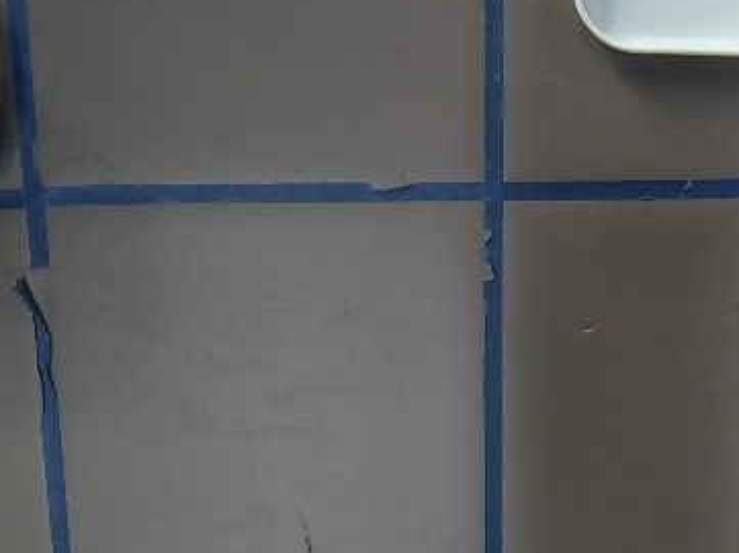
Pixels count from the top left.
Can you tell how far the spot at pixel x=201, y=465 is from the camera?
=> about 525 mm
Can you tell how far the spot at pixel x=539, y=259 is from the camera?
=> about 492 mm
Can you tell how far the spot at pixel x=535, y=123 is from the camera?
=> about 485 mm
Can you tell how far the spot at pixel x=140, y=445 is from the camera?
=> about 527 mm
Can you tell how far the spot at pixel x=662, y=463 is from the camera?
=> about 498 mm
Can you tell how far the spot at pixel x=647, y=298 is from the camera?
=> about 489 mm
